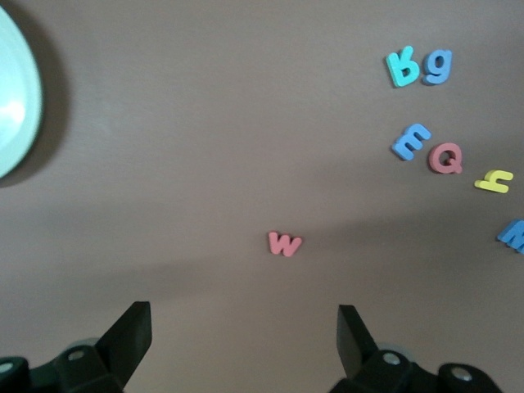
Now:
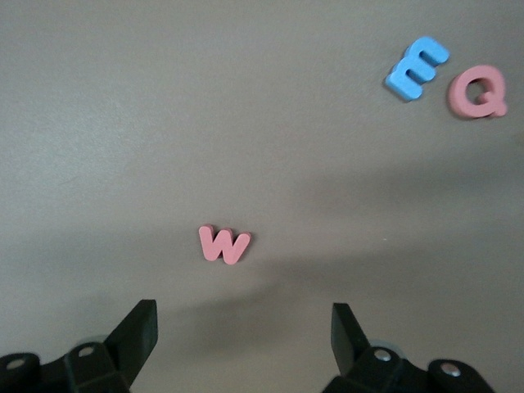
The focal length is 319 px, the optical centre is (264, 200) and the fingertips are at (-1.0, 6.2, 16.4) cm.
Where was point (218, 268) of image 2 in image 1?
[279, 259]
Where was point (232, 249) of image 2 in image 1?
[290, 247]
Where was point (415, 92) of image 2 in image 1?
[409, 156]
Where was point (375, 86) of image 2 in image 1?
[384, 148]
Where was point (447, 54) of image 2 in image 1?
[430, 134]
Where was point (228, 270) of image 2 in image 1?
[284, 260]
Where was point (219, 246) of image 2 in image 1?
[281, 245]
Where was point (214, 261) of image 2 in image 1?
[277, 254]
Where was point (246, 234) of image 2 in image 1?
[298, 238]
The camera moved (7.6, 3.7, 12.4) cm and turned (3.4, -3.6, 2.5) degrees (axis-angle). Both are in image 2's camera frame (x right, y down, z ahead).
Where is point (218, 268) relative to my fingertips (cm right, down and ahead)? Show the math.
Match in image 1: (279, 259)
Lens distortion: small
Corrected for the turn = (279, 259) rotated by (-3.4, 3.6, -2.5) degrees = (303, 278)
Parallax in x = 303 - 218 = 85 px
Pixels from centre = 303 - 264 = 39 px
Depth = (focal length * move right - pixels from centre * move ahead) / parallax = (319 * 7.6 - 39 * 12.4) / 85 = (2424.4 - 483.6) / 85 = 1940.8 / 85 = 22.8 cm
Right of the camera = (x - centre x) * depth / focal length = (218 - 264) * 22.8 / 319 = -3.3 cm
Down from the camera = (y - centre y) * depth / focal length = (268 - 200) * 22.8 / 319 = 4.9 cm
From the fingertips = (right, down, depth) - fingertips = (-3.3, 4.9, 22.8) - (-1.0, 6.2, 16.4) = (-2.3, -1.3, 6.4) cm
Between the fingers? no
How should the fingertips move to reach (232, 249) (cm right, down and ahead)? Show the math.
Match in image 1: (290, 247)
Lens distortion: small
Corrected for the turn = (290, 247) rotated by (-3.4, 3.6, -2.5) degrees = (313, 265)
Parallax in x = 313 - 232 = 81 px
Pixels from centre = 313 - 264 = 49 px
Depth = (focal length * move right - pixels from centre * move ahead) / parallax = (319 * 7.6 - 49 * 12.4) / 81 = (2424.4 - 607.6) / 81 = 1816.8 / 81 = 22.4 cm
Right of the camera = (x - centre x) * depth / focal length = (232 - 264) * 22.4 / 319 = -2.2 cm
Down from the camera = (y - centre y) * depth / focal length = (249 - 200) * 22.4 / 319 = 3.4 cm
From the fingertips = (right, down, depth) - fingertips = (-2.2, 3.4, 22.4) - (-1.0, 6.2, 16.4) = (-1.2, -2.8, 6.0) cm
Between the fingers? no
